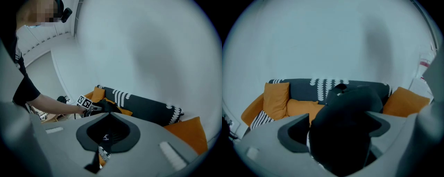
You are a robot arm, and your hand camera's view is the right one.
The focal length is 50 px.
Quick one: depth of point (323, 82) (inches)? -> 15.9 inches.
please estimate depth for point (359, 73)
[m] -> 0.396 meters.
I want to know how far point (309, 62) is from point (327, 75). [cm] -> Somewhere around 17.8 centimeters.
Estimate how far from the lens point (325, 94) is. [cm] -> 40.9 centimeters from the camera.
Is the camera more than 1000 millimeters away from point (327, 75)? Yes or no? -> no
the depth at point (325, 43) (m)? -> 0.304 meters.
